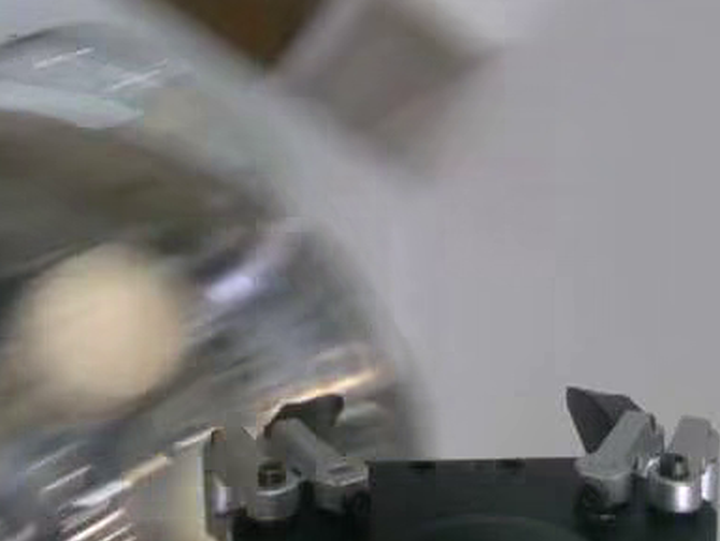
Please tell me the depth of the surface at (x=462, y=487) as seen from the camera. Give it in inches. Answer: 6.3
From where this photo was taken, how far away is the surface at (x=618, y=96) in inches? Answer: 24.4
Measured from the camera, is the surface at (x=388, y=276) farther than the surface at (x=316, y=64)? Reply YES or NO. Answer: NO
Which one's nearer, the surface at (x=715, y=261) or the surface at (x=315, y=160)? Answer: surface at (x=715, y=261)
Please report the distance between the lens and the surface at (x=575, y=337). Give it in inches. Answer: 20.8
